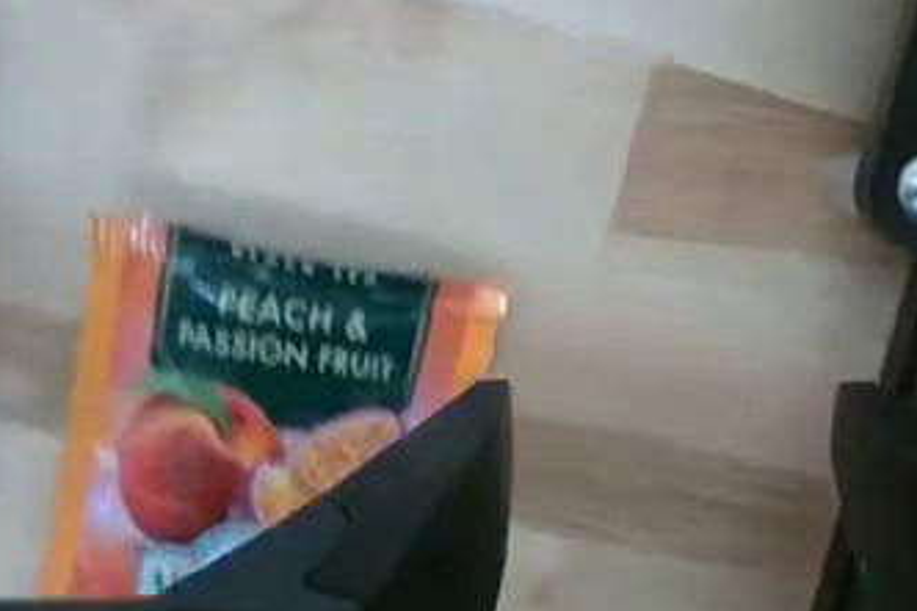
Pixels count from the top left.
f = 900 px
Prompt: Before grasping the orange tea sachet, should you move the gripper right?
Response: no

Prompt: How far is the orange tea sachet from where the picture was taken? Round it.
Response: around 6 inches

